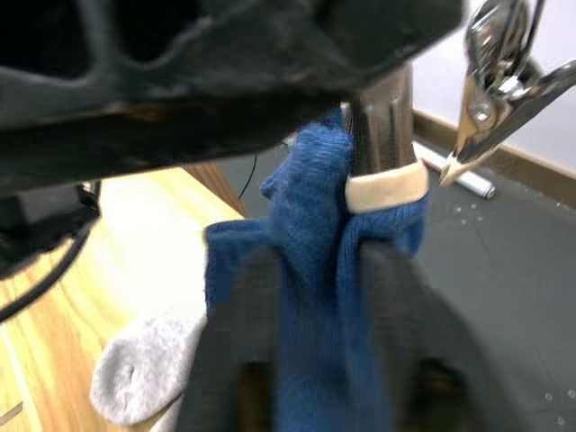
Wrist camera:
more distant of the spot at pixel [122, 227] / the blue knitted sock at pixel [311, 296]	the spot at pixel [122, 227]
